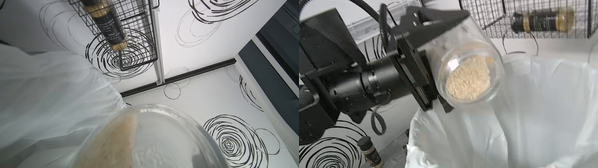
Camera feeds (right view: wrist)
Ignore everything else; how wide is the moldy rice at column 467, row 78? 5.4 cm
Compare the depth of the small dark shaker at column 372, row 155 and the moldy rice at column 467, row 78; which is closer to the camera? the moldy rice
